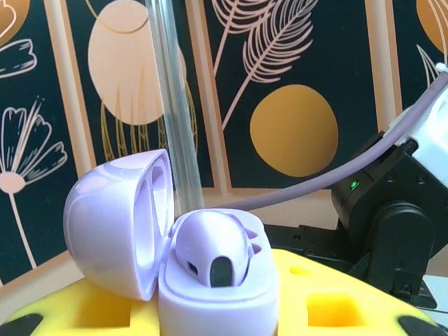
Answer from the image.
What's the earbud at (212, 249)'s width?
Answer: 13 millimeters
What distance separates the lid from the camera?
Answer: 63 millimeters
